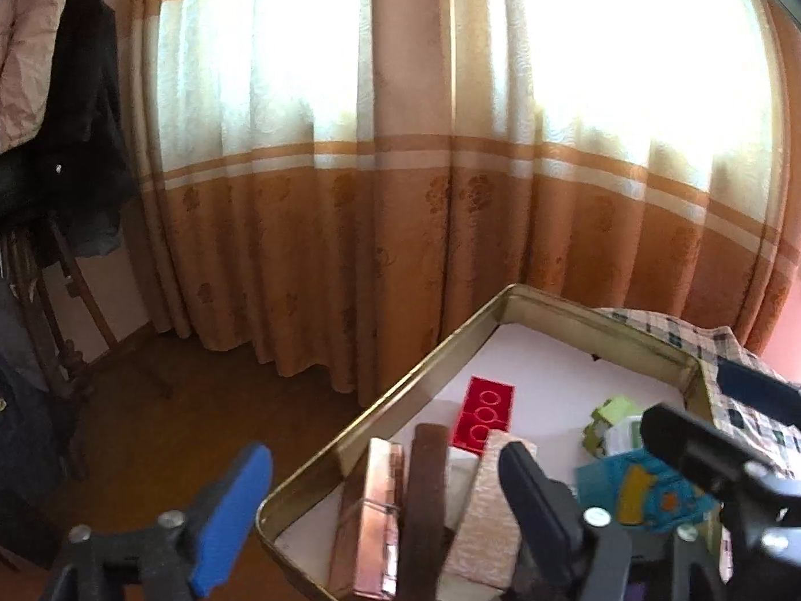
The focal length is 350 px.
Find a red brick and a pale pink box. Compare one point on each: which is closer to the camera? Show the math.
Red brick: at (481, 414), depth ≈ 20.4 cm
Pale pink box: at (490, 518), depth ≈ 12.4 cm
Depths: 12.4 < 20.4
Closer: pale pink box
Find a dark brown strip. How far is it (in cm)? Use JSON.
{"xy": [422, 535], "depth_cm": 11.9}
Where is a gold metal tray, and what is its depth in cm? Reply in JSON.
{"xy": [382, 414], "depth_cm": 18.4}
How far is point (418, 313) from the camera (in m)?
0.756
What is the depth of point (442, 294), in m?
0.772
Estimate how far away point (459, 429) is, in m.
0.195
